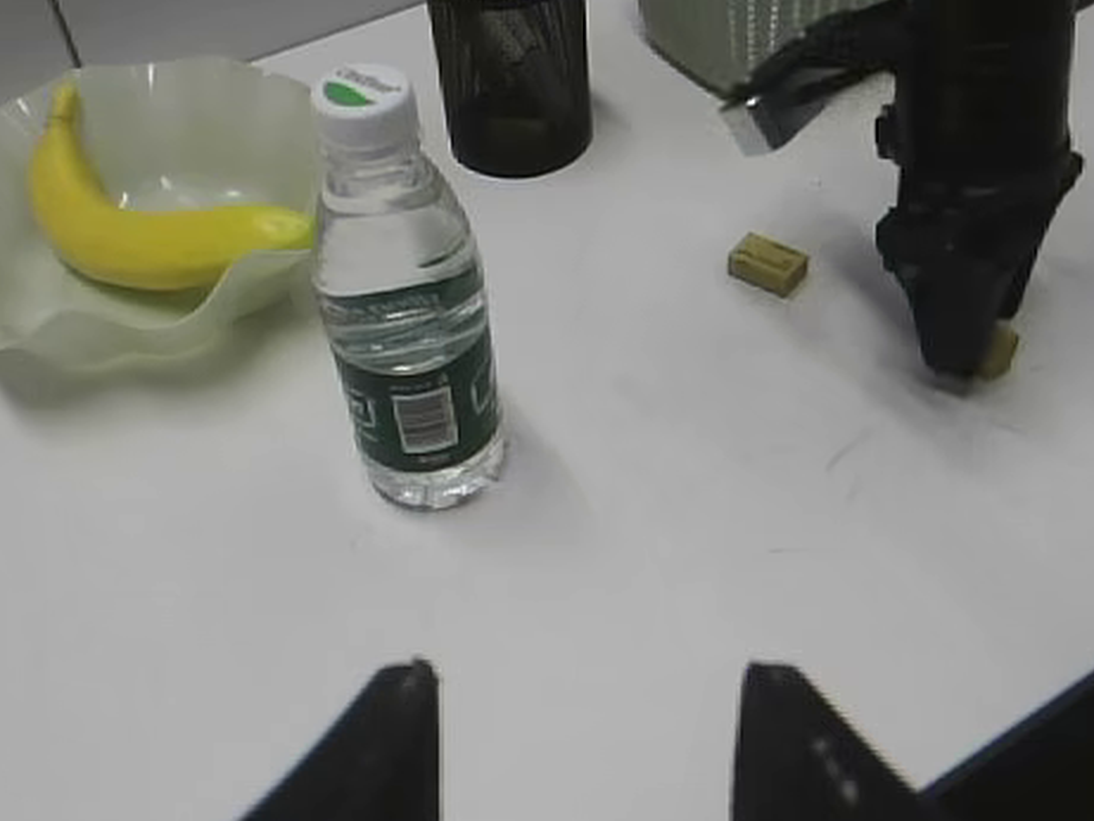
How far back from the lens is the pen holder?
Around 55.3 cm
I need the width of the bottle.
Around 5.3 cm
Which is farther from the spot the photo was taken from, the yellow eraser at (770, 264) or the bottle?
The yellow eraser
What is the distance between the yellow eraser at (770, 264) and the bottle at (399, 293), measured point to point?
Around 21.2 cm
